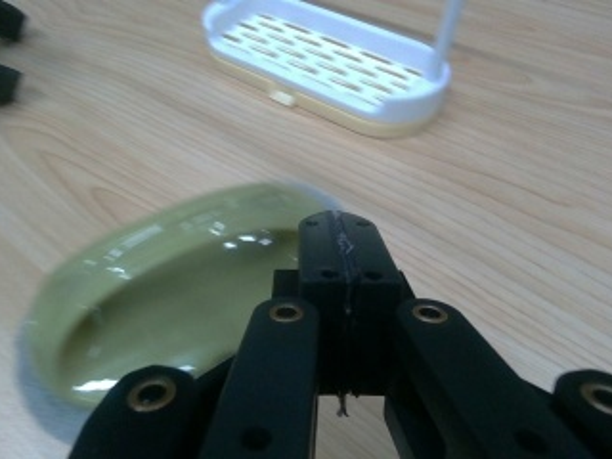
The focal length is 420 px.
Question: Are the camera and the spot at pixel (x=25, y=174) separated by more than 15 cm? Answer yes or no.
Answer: Yes

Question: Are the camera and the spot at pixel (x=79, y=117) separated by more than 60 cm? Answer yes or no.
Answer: No

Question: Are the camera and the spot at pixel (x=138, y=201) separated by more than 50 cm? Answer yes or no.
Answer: No

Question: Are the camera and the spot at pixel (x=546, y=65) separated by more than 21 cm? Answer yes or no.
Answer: Yes

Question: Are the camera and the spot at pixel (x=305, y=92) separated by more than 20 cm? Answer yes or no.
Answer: Yes

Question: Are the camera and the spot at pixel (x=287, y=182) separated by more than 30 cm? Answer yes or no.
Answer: No

